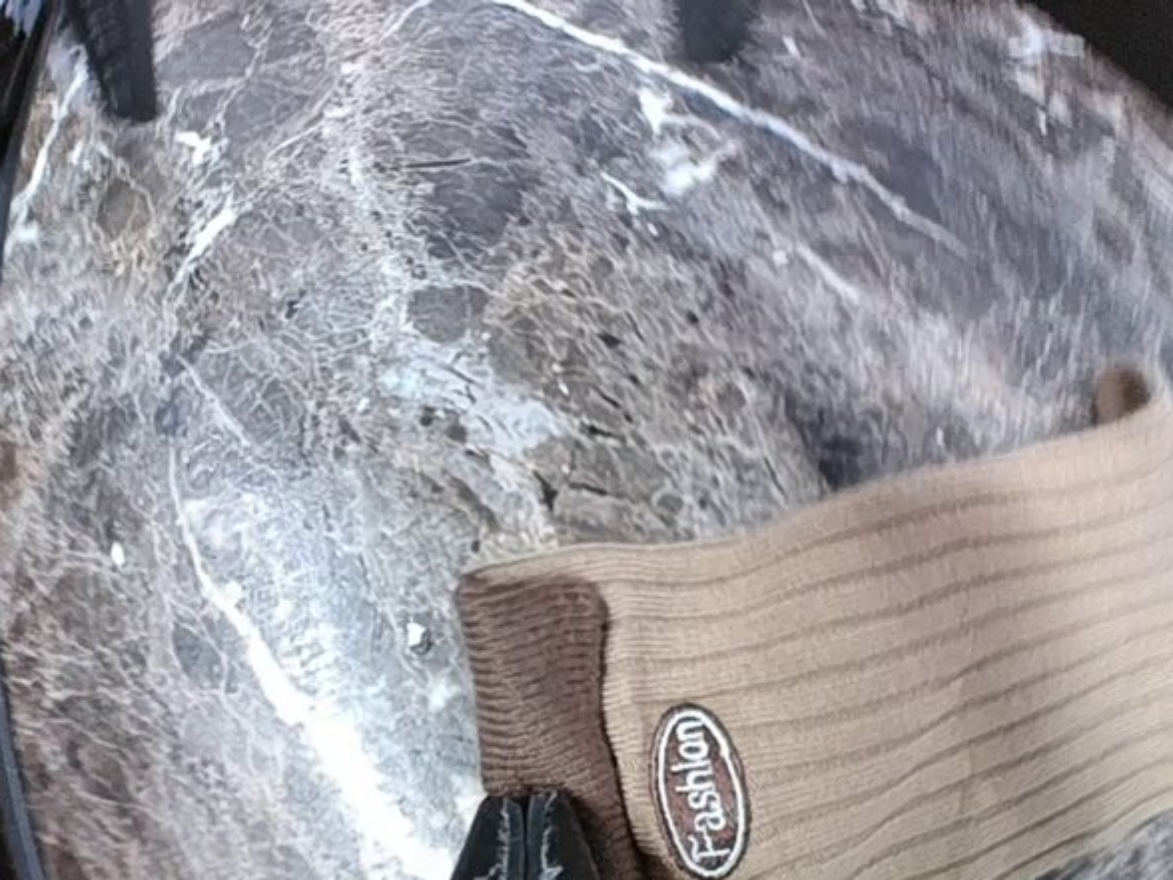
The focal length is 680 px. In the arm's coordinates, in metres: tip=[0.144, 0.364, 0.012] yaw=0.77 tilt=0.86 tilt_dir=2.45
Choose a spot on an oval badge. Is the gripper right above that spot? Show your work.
Oval badge: pixel (697, 777)
Spot straight below the gripper: (530, 823)
Gap right in the image ≈ 0.027 m
Gap up in the image ≈ 0.007 m
Image right, in the arm's axes = (cos(yaw), sin(yaw)) = (cos(0.77), sin(0.77)) = (0.718, 0.696)
Image up, in the arm's axes = (-sin(yaw), cos(yaw)) = (-0.696, 0.718)
Move = gap right × image right + gap up × image up = 0.027 × (0.718, 0.696) + 0.007 × (-0.696, 0.718) = (0.015, 0.024) m
Target = tip + move = (0.144, 0.364) + (0.015, 0.024) = (0.159, 0.388) m
Length of the move = √(0.015² + 0.024²) = 0.028 m
Lined up (within 0.02 m)? 0.028 ≥ 0.02, so no
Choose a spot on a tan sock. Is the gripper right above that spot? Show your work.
Tan sock: pixel (830, 727)
Spot straight below the gripper: (530, 823)
Gap right in the image ≈ 0.049 m
Gap up in the image ≈ 0.013 m
Image right, in the arm's axes = (cos(yaw), sin(yaw)) = (cos(0.77), sin(0.77)) = (0.718, 0.696)
Image up, in the arm's axes = (-sin(yaw), cos(yaw)) = (-0.696, 0.718)
Move = gap right × image right + gap up × image up = 0.049 × (0.718, 0.696) + 0.013 × (-0.696, 0.718) = (0.026, 0.043) m
Target = tip + move = (0.144, 0.364) + (0.026, 0.043) = (0.170, 0.407) m
Length of the move = √(0.026² + 0.043²) = 0.050 m
Lined up (within 0.02 m)? 0.050 ≥ 0.02, so no
